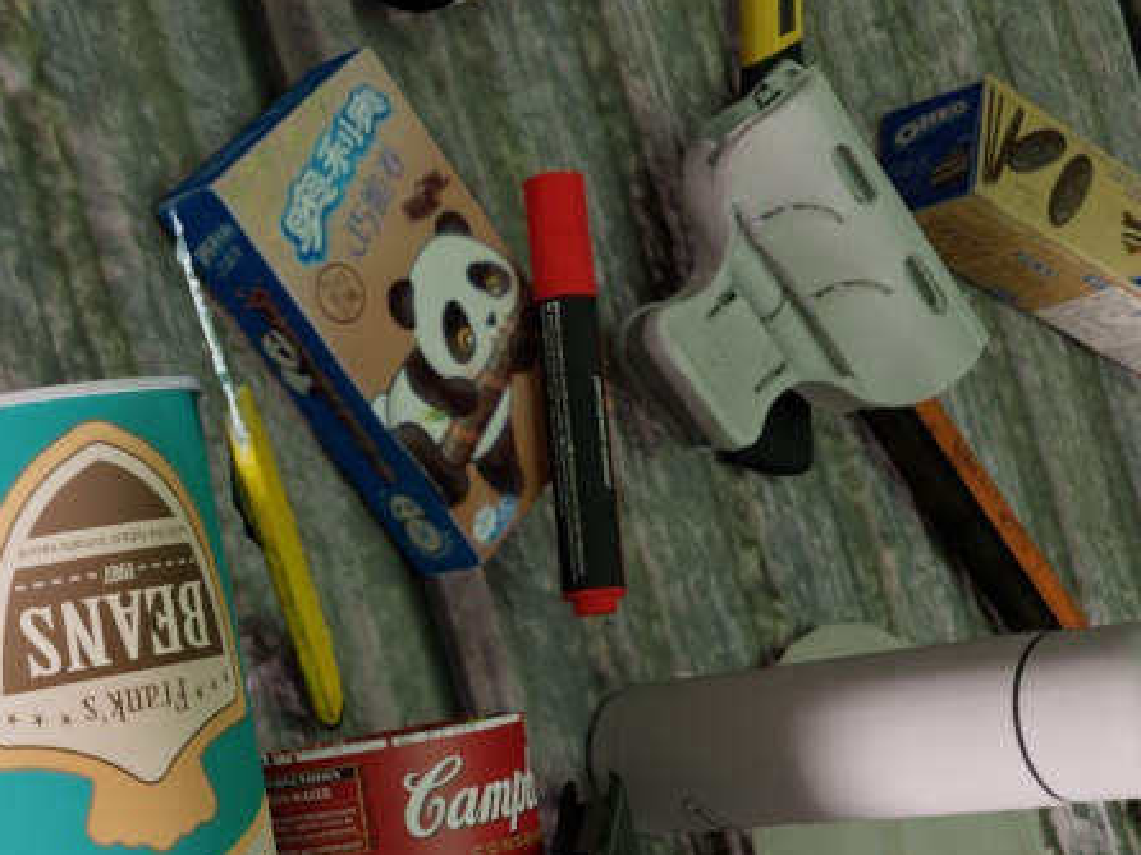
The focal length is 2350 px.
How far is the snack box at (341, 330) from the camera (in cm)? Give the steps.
Opposite edges: (251, 121), (533, 509)
True size across the view ≈ 15.5 cm
Size in the image = √((533 − 251)² + (509 − 121)²) = 480 px
Distance from the camera = focal length × true size ÷ size in the image = 2350 × 15.5 ÷ 480 = 75.9 cm
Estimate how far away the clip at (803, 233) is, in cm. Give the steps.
Opposite edges: (728, 105), (920, 403)
True size across the view ≈ 12.7 cm
Size in the image = √((920 − 728)² + (403 − 105)²) = 354 px
Distance from the camera = focal length × true size ÷ size in the image = 2350 × 12.7 ÷ 354 = 84.3 cm
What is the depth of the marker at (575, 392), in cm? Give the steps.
Opposite edges: (553, 171), (595, 616)
True size across the view ≈ 14.7 cm
Size in the image = √((595 − 553)² + (616 − 171)²) = 447 px
Distance from the camera = focal length × true size ÷ size in the image = 2350 × 14.7 ÷ 447 = 77.3 cm
